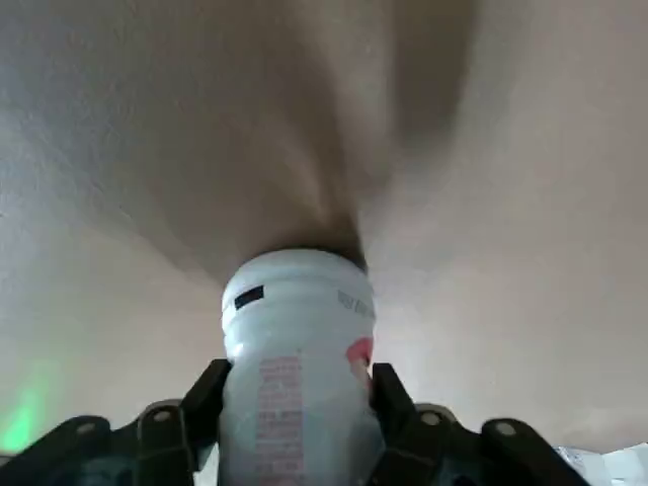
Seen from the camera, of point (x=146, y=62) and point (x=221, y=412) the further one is point (x=221, y=412).
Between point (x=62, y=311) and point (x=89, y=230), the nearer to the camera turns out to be point (x=89, y=230).
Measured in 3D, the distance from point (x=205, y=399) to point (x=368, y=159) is 3.4 inches.
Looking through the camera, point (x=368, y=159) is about 4.5 inches away.
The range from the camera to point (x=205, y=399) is 4.6 inches.
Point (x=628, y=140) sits 4.5 inches from the camera.
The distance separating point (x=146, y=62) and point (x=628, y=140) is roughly 5.2 inches.
